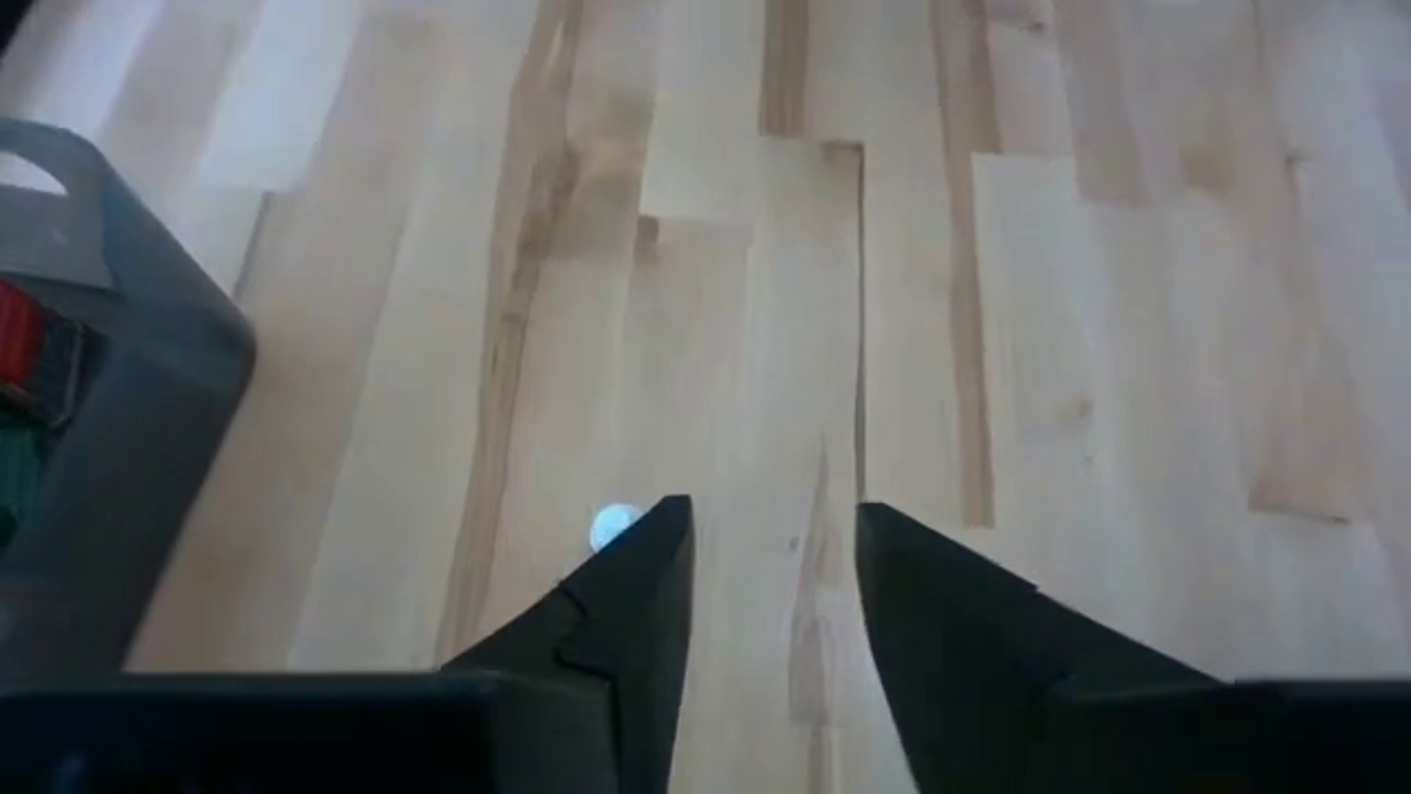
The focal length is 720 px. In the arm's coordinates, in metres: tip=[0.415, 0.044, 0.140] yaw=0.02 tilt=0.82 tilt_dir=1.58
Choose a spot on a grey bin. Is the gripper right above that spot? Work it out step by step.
Grey bin: at (95, 256)
Spot straight below the gripper: (741, 649)
Offset right in the image ≈ -0.166 m
Offset up in the image ≈ 0.082 m
Image right, in the arm's axes = (cos(yaw), sin(yaw)) = (cos(0.02), sin(0.02)) = (1.000, 0.020)
Image up, in the arm's axes = (-sin(yaw), cos(yaw)) = (-0.020, 1.000)
Move = offset right × image right + offset up × image up = -0.166 × (1.000, 0.020) + 0.082 × (-0.020, 1.000) = (-0.168, 0.079) m
Target = tip + move = (0.415, 0.044) + (-0.168, 0.079) = (0.247, 0.123) m
Length of the move = √((-0.168)² + 0.079²) = 0.186 m
Lined up (within 0.02 m)? 0.186 ≥ 0.02, so no
